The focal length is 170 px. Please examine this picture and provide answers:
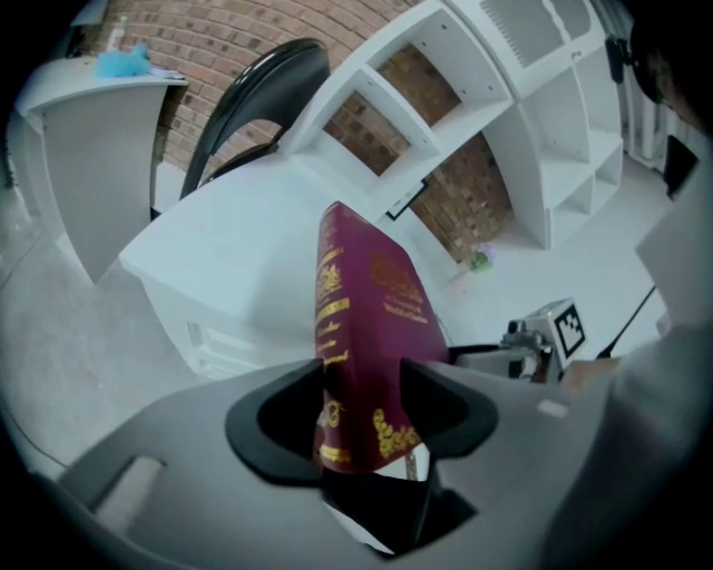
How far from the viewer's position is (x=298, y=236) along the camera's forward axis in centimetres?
20.6

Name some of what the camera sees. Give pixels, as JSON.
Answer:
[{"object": "red book", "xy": [368, 323]}]

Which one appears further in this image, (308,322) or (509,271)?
(509,271)

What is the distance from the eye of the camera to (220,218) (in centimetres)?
13.4

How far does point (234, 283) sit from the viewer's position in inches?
4.64

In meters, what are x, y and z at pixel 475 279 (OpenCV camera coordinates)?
(0.638, 0.006, 0.813)

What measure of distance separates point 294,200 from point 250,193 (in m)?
0.07

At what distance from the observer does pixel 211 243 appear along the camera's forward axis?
117 mm

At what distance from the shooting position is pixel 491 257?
2.260 ft

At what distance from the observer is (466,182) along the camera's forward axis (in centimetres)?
62.7

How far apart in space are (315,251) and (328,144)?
475mm

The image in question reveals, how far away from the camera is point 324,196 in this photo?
32.8 centimetres

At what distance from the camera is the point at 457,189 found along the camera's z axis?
25.92 inches

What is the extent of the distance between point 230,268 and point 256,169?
202 millimetres

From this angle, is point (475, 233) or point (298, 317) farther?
point (475, 233)

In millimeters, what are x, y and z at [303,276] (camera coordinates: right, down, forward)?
(-60, -3, 178)

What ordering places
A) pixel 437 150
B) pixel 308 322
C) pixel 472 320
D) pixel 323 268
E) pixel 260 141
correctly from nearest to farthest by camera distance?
pixel 323 268 → pixel 308 322 → pixel 437 150 → pixel 260 141 → pixel 472 320

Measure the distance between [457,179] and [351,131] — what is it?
0.49 metres
